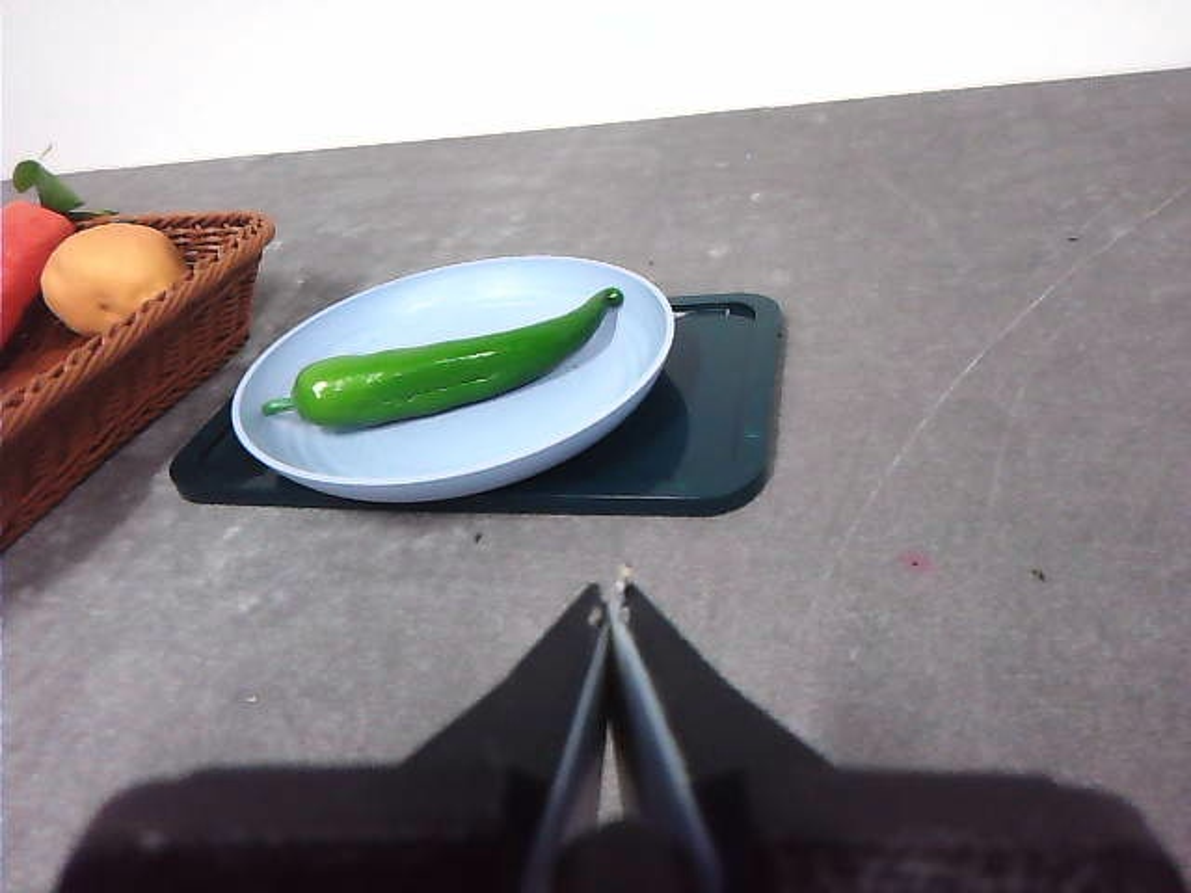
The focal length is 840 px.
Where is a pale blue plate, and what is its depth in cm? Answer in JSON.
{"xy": [477, 447], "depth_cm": 36.0}
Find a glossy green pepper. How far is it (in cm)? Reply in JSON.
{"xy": [402, 382], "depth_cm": 36.8}
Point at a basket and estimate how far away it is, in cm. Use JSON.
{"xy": [77, 391], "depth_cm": 36.3}
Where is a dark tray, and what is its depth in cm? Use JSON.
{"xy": [693, 451], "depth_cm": 34.2}
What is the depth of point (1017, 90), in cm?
63.1
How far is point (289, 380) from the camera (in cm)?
40.0
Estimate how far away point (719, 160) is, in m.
0.61
